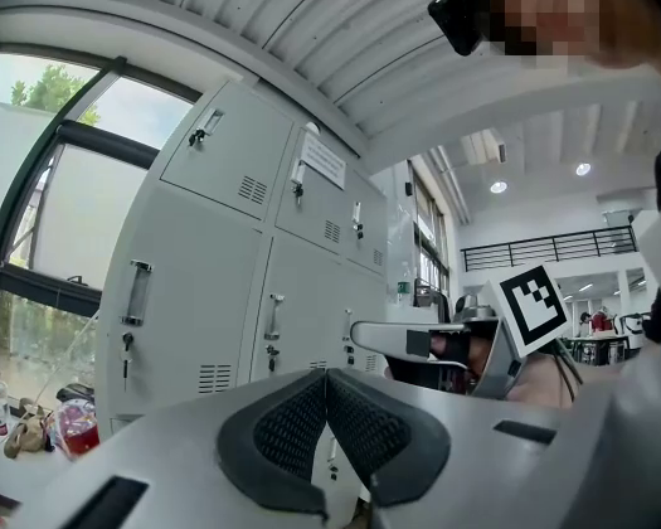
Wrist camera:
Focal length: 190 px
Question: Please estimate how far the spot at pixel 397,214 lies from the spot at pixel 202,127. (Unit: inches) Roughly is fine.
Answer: 44 in

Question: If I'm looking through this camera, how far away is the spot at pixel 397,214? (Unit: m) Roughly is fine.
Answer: 1.19 m

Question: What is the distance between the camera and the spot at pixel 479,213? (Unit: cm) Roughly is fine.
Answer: 535 cm

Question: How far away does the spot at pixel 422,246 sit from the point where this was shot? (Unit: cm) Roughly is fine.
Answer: 376 cm

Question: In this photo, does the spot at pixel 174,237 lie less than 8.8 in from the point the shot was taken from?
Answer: No

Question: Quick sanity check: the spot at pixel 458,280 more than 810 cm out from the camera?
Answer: No

